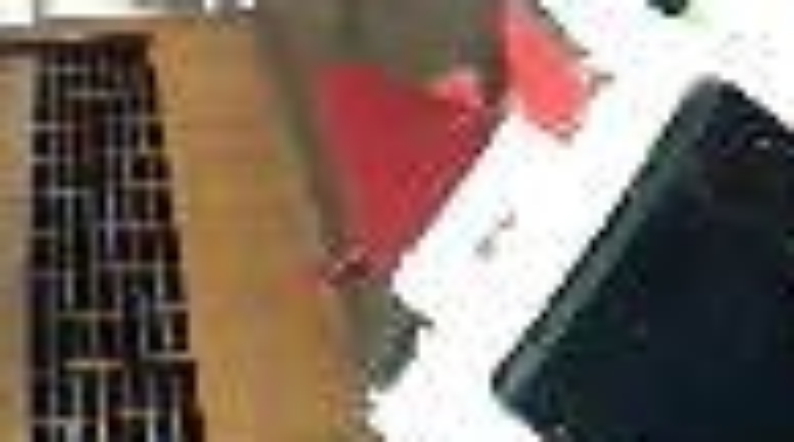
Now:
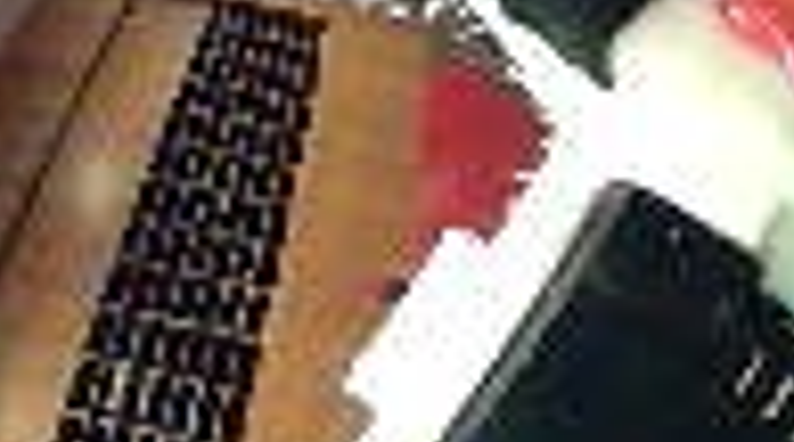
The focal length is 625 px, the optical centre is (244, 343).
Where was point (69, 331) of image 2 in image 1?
[5, 406]
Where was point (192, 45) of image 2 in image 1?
[30, 95]
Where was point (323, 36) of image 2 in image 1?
[152, 54]
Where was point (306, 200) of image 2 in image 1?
[189, 214]
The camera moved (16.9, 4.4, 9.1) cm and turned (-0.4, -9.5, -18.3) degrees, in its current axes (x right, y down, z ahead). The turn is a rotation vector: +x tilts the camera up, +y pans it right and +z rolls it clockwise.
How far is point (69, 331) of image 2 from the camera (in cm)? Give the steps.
In image 1: (5, 406)
Lens distortion: too large to triangulate
Depth ≈ 297.3 cm
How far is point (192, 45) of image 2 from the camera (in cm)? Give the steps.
In image 1: (30, 95)
Lens distortion: too large to triangulate
Depth ≈ 375.4 cm
